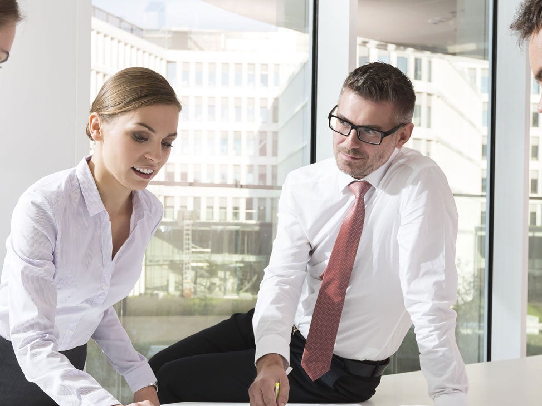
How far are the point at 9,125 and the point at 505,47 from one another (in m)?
3.17

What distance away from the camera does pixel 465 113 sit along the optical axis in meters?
5.00

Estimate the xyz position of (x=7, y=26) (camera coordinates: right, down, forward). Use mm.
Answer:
(-416, -278, 1352)

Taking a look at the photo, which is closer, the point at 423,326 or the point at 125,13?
the point at 423,326

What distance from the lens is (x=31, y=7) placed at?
3125mm

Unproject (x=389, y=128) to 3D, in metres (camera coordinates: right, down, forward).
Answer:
(0.39, -0.24, 2.90)

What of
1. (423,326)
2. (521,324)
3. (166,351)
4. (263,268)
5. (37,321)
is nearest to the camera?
(37,321)

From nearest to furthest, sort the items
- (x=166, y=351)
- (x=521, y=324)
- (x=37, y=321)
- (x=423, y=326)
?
1. (x=37, y=321)
2. (x=423, y=326)
3. (x=166, y=351)
4. (x=521, y=324)

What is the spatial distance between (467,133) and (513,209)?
0.51 metres

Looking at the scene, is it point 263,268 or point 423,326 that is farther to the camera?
point 263,268

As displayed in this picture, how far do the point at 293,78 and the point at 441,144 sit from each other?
105cm

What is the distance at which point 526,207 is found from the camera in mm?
5004

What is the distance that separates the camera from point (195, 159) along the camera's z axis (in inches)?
152

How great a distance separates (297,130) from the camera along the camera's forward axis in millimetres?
4266

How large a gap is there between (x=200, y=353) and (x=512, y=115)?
2.62 m

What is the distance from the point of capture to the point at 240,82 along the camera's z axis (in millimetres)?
4010

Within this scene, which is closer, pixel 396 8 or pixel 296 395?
pixel 296 395

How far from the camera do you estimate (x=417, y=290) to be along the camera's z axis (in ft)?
9.09

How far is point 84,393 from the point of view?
2058 millimetres

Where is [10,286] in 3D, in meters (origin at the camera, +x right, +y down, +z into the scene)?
(-0.72, 0.23, 2.33)

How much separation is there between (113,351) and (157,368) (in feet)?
2.08

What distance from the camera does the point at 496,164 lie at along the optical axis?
5.12 meters

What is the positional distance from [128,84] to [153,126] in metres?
0.15
